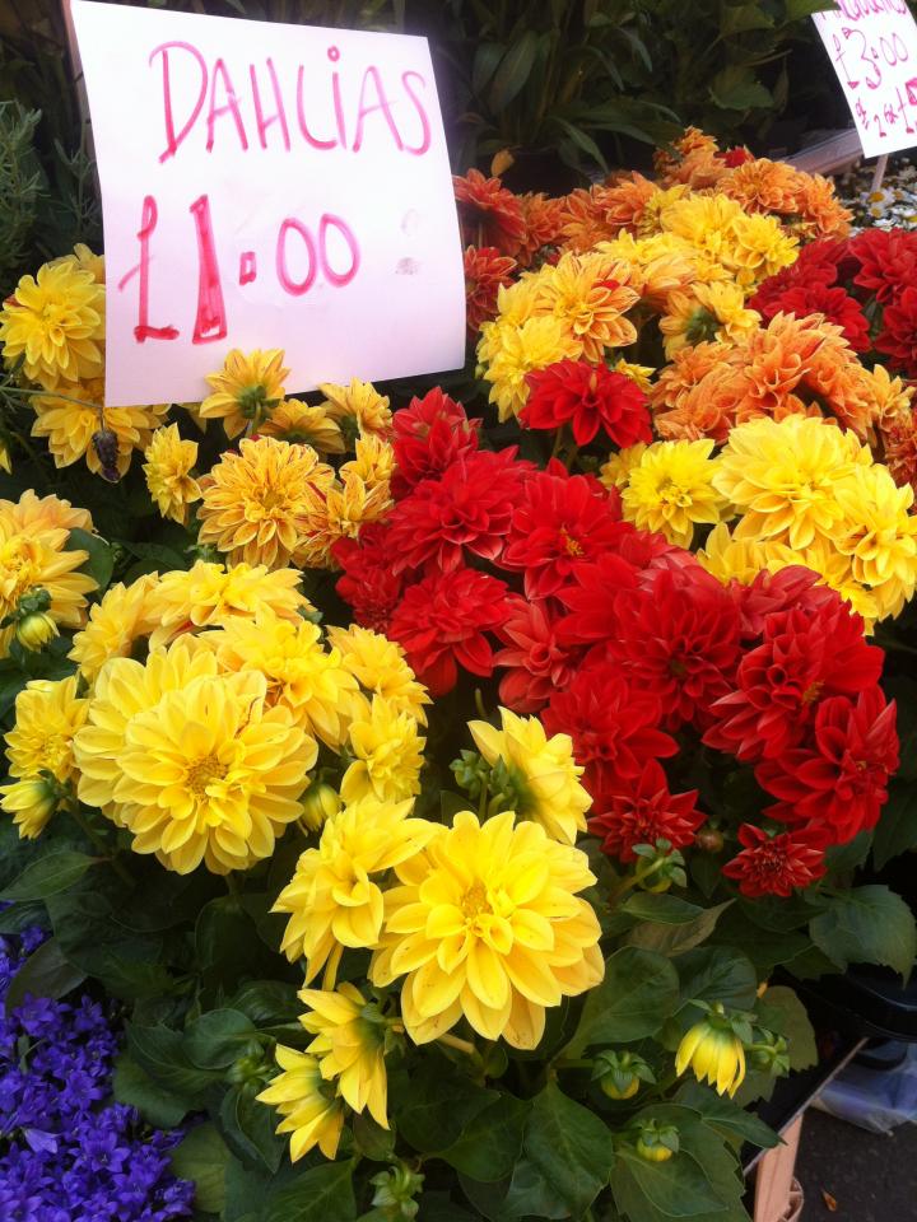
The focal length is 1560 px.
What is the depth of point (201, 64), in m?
1.005
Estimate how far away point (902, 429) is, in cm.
102.7
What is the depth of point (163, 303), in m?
0.993
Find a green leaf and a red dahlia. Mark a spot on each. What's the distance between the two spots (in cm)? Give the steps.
Green leaf: at (627, 999), depth ≈ 74.0 cm
Red dahlia: at (792, 680), depth ≈ 77.1 cm
Offset in the image plane ≈ 17.2 cm
Depth offset = 77.1 - 74.0 = 3.1 cm
Total distance = sqrt(offset in the image plane^2 + depth offset^2) = sqrt(17.2^2 + 3.1^2) = 17.5 cm
